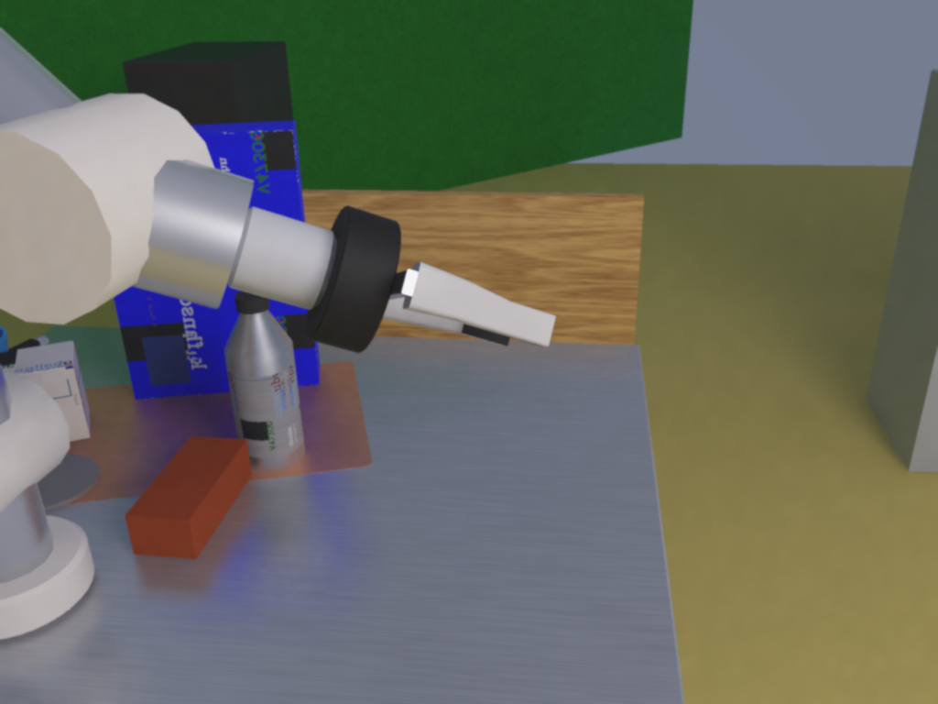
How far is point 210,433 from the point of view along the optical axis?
899 mm

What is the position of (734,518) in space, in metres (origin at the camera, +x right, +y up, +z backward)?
(0.615, -0.386, -2.027)

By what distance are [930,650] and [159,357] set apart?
1.499 meters

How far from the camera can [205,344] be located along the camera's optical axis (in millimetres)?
951

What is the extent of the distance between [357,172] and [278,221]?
4020mm

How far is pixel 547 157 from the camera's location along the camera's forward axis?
5.082 meters

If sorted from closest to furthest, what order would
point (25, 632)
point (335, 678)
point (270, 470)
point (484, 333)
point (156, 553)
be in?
point (484, 333) < point (335, 678) < point (25, 632) < point (156, 553) < point (270, 470)

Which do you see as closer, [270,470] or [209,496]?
[209,496]

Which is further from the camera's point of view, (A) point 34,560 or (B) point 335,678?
(A) point 34,560

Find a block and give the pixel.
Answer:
(189, 498)

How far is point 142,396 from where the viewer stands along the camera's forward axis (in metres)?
0.967

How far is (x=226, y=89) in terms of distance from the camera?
8.078 feet

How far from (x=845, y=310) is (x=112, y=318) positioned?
8.672 ft

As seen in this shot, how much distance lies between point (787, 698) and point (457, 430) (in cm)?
102.3

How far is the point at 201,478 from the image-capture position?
2.469 ft

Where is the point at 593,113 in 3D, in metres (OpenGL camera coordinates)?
(0.737, 1.418, -5.191)

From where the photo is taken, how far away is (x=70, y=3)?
3.320m

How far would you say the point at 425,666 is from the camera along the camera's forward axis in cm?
60.7
